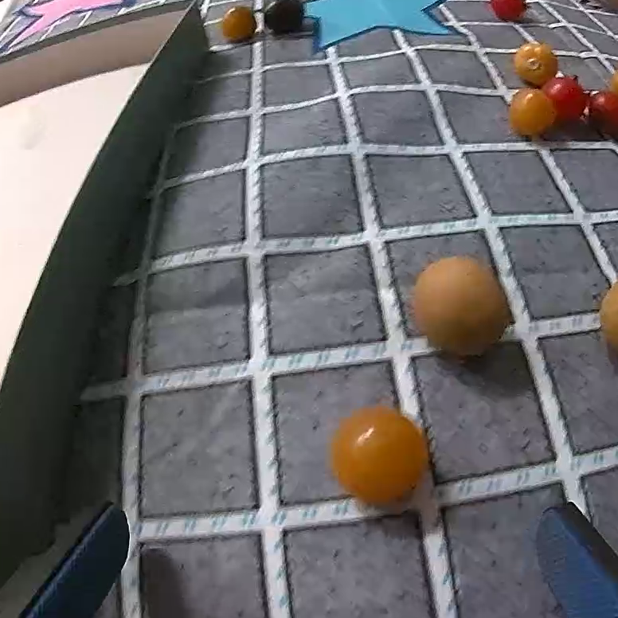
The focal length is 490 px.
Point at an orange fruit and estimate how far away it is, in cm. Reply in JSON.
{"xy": [380, 456], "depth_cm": 10.7}
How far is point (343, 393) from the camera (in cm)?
13.3
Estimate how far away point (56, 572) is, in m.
0.08
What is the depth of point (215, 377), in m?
0.14
